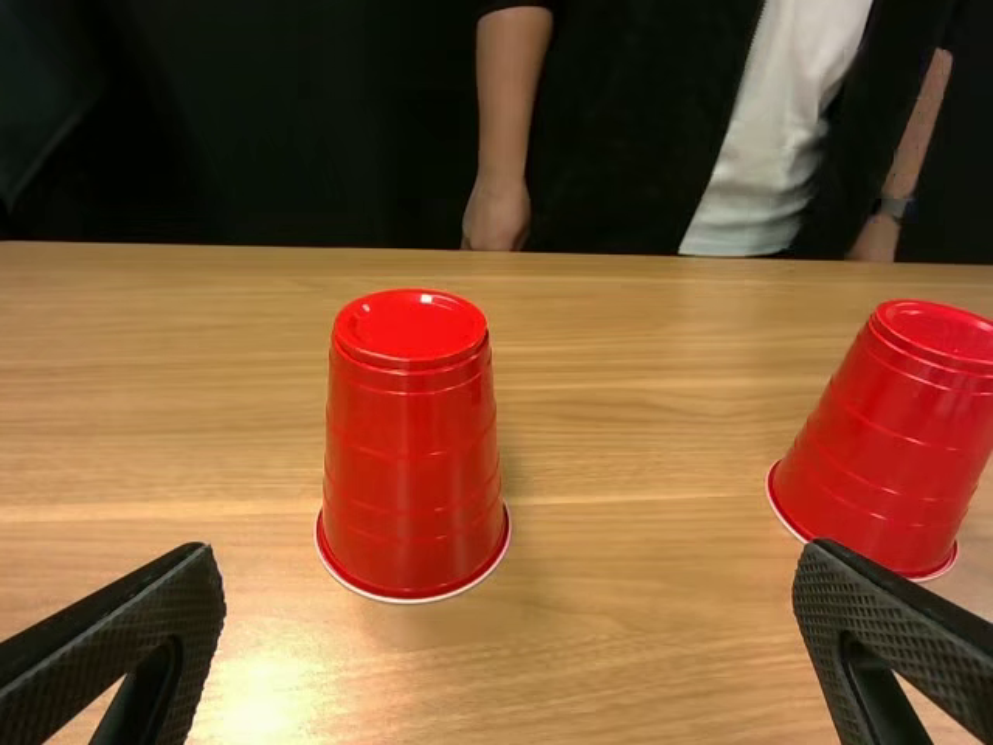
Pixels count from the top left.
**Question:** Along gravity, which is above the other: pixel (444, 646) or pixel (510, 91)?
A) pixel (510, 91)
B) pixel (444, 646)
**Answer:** A)

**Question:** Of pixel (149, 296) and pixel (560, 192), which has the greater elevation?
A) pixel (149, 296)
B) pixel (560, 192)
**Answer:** B)

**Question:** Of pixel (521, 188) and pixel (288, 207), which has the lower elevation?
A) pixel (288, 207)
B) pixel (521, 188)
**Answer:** A)

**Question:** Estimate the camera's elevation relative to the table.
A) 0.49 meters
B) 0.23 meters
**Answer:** B)

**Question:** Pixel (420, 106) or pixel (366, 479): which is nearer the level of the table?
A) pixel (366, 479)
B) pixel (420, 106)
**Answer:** A)

